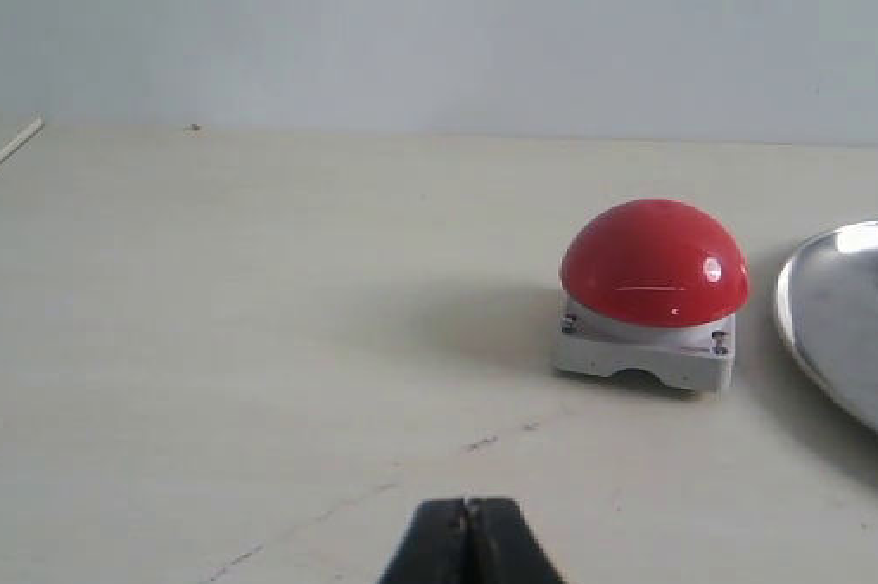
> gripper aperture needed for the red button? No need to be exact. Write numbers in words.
eight centimetres
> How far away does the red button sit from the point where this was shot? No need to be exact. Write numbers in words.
thirty-five centimetres
